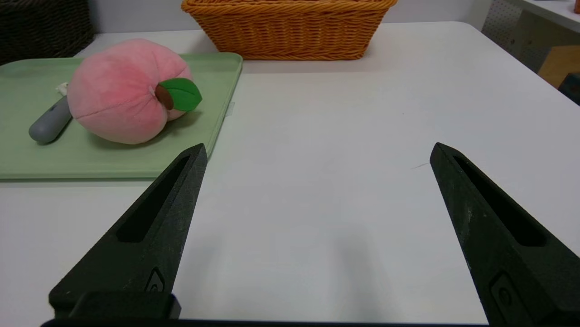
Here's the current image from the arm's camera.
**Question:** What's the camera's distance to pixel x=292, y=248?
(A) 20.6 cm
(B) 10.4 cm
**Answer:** A

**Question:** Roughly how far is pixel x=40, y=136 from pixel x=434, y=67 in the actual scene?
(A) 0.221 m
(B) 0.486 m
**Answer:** B

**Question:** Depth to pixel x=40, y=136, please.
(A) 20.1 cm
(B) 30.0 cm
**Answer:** B

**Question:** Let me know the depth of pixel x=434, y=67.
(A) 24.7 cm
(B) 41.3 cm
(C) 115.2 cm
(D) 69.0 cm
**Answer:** B

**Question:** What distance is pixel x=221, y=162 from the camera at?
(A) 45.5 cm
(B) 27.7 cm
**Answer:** B

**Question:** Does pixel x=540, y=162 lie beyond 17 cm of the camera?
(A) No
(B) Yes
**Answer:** B

